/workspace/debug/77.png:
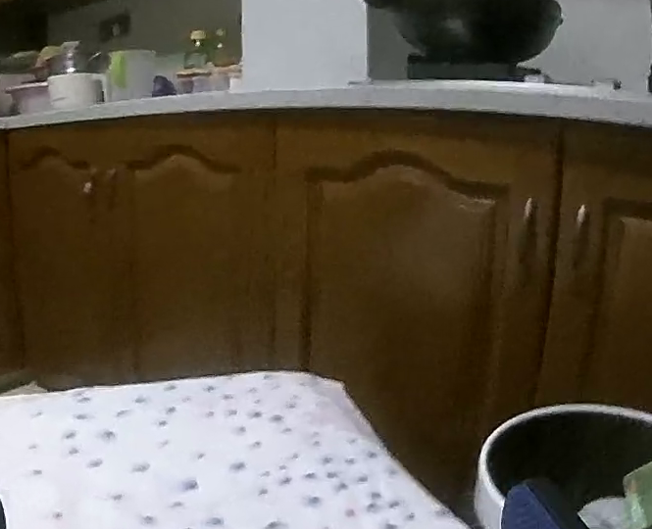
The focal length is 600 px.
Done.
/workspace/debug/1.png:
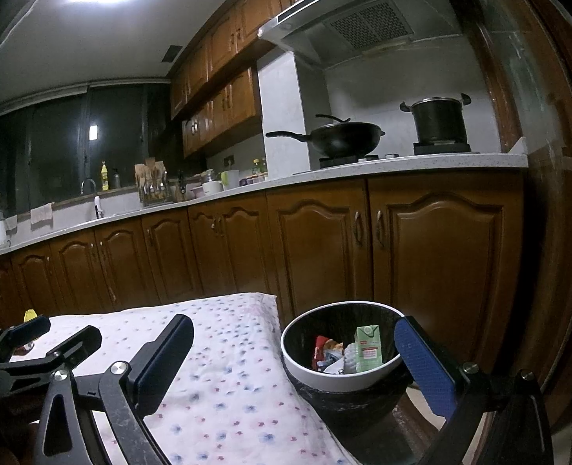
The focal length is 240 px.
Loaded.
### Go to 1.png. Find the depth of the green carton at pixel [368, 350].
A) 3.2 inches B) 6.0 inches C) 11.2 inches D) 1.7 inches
C)

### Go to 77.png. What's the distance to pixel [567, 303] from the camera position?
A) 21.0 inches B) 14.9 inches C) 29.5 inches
C)

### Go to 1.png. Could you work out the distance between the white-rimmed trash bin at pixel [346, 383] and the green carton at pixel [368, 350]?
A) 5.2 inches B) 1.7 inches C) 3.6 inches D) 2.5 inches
D)

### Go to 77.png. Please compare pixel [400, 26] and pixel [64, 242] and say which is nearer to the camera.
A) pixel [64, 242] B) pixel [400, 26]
B)

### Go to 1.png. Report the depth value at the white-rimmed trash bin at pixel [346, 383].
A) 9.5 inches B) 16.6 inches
A)

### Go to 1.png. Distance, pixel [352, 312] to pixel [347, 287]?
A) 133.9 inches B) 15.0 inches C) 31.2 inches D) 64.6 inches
B)

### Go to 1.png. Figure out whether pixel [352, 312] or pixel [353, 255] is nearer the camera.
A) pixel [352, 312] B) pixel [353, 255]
A)

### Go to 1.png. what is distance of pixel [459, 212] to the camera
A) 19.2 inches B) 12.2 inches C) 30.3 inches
A)

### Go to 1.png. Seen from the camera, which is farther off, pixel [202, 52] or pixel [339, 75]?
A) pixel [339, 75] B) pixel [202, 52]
B)

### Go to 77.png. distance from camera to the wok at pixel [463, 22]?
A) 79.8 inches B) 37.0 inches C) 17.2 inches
B)

